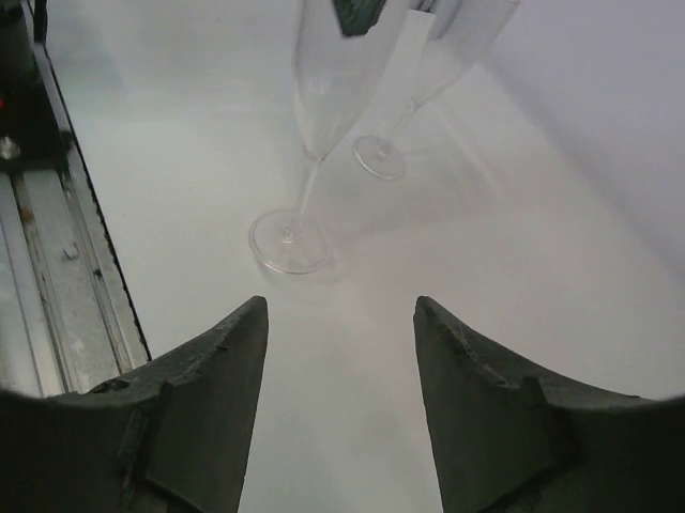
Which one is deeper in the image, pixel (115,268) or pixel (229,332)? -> pixel (115,268)
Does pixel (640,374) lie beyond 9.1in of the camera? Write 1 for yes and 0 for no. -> 1
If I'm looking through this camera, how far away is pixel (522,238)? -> 21.3in
